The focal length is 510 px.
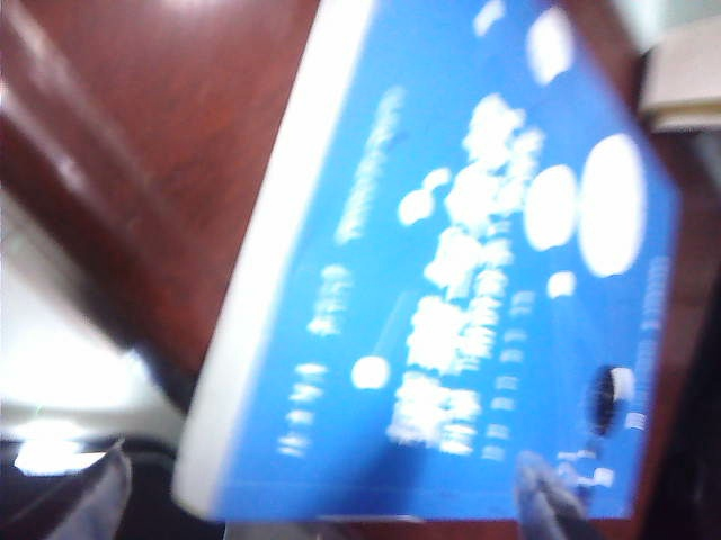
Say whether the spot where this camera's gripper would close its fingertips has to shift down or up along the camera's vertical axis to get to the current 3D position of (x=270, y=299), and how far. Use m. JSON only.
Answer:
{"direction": "up", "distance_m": 0.032}

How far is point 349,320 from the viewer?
12.6 centimetres

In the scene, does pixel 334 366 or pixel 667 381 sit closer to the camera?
pixel 334 366

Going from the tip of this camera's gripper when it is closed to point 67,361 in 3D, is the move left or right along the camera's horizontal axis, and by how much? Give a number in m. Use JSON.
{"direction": "left", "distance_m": 0.055}

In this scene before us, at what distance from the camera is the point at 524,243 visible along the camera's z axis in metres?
0.179

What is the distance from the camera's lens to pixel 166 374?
12.1cm

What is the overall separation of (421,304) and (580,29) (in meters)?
0.169

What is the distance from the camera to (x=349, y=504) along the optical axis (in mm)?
130

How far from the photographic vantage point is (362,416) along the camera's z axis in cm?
13.1

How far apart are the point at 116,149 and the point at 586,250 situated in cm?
17.9

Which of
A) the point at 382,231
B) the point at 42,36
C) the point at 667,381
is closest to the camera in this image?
the point at 42,36

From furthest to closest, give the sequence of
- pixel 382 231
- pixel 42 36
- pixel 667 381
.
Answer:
1. pixel 667 381
2. pixel 382 231
3. pixel 42 36

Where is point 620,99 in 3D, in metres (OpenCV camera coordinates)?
(0.129, -0.089, 0.265)

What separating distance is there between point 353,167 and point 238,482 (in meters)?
0.076

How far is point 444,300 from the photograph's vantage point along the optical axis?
0.150 meters

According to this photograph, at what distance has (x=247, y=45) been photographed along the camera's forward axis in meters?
0.124

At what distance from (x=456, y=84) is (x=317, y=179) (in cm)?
5.8

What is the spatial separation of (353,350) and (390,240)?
1.19 inches

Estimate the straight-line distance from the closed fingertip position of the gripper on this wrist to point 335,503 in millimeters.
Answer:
38

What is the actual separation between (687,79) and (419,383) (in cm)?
24.1

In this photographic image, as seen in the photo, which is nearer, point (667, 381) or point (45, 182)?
point (45, 182)

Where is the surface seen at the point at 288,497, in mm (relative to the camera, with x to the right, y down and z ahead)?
(-19, 52, 118)

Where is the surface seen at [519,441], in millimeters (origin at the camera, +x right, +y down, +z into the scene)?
(54, 62, 185)

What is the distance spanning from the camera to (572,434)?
0.708ft

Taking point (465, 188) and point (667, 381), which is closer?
point (465, 188)

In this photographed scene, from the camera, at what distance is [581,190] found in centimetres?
20.7

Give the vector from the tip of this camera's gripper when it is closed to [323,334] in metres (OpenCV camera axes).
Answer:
(-0.002, -0.023, 0.026)
